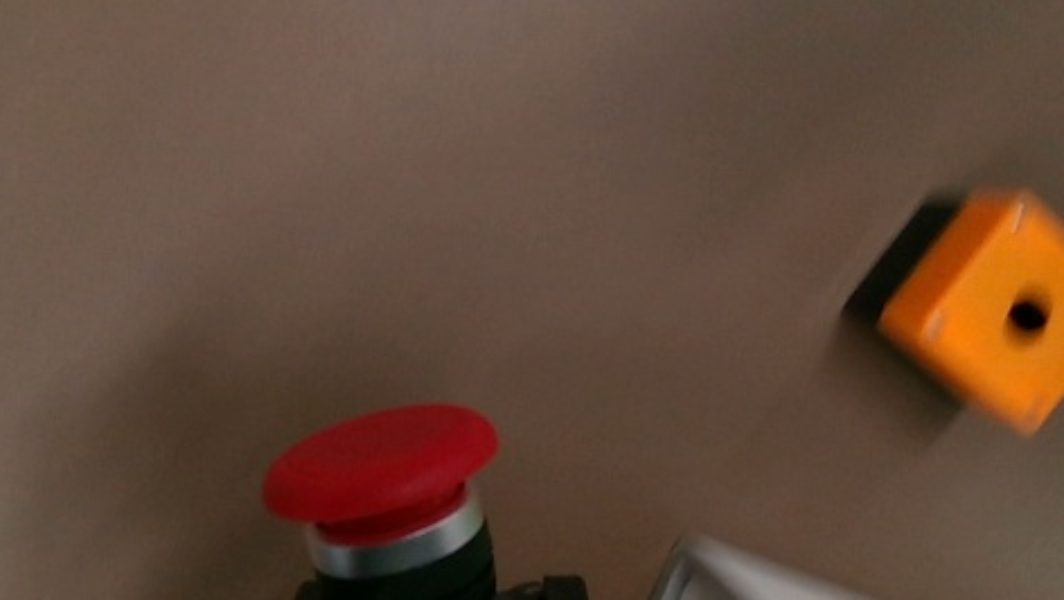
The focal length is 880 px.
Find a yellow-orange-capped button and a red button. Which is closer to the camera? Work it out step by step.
Yellow-orange-capped button: at (1002, 303), depth ≈ 37.4 cm
Red button: at (375, 477), depth ≈ 13.4 cm
Depths: 13.4 < 37.4
Closer to the camera: red button
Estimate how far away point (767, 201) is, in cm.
41.8
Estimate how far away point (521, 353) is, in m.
0.41
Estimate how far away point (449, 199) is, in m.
0.40
